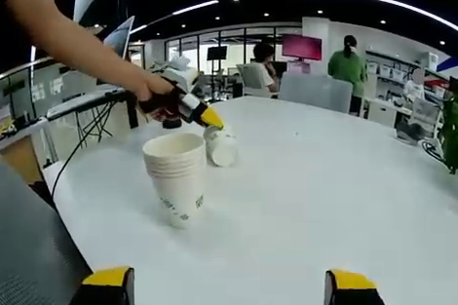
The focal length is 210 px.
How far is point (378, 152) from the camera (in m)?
0.510
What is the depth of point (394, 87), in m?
3.267
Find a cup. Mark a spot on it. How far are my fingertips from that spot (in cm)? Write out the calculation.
Where the fingertips would meet: at (245, 256), depth ≈ 12.8 cm
Cup: at (173, 156), depth ≈ 19.9 cm
Forward = object depth − fingertip depth = 19.9 − 12.8 = 7.1 cm
Right of the fingertips ≈ -6.5 cm
Down from the fingertips ≈ -7.2 cm
Total distance = √(forward² + right² + down²) = √(7.1² + (-6.5)² + (-7.2)²) = 12.0 cm
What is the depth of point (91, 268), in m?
0.190
